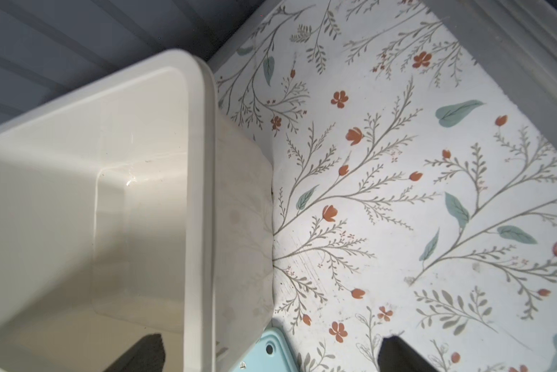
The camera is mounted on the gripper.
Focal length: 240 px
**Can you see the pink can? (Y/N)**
N

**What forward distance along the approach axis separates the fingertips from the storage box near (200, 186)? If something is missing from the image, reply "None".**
58 mm

